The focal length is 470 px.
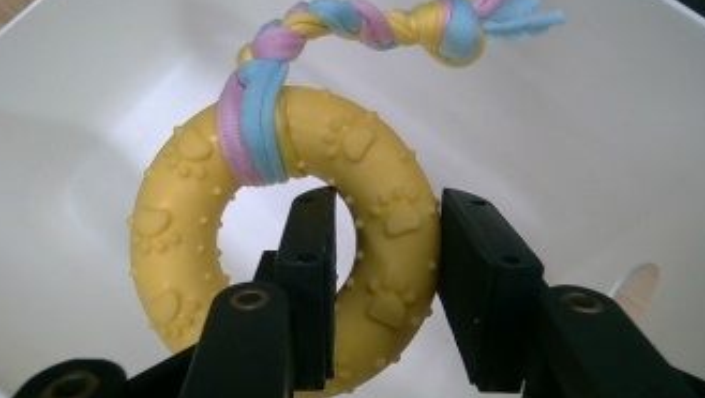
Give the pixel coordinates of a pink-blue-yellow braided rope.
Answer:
(378,24)

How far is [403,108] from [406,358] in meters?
0.134

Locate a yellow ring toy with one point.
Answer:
[395, 217]

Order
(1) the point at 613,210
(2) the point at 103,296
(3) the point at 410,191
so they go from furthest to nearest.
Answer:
(2) the point at 103,296 → (1) the point at 613,210 → (3) the point at 410,191

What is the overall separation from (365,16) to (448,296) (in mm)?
61

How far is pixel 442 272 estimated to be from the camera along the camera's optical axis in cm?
9.5

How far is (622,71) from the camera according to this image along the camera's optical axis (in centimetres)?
16.3

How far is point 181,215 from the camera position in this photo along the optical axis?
95mm

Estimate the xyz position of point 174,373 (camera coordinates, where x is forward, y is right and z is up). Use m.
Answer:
(0.067, -0.026, -0.025)

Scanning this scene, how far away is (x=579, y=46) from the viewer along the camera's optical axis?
168mm

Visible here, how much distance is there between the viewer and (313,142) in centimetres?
9.5

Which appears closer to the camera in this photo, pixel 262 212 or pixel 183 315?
pixel 183 315

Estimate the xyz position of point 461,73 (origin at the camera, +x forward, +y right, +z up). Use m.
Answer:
(0.216, 0.050, 0.058)

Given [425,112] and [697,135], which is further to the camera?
[425,112]

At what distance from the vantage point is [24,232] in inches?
8.81

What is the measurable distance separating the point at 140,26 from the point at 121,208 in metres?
0.097

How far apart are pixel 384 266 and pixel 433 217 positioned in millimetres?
14

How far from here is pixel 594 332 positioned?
0.063 meters

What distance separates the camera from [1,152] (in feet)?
0.693
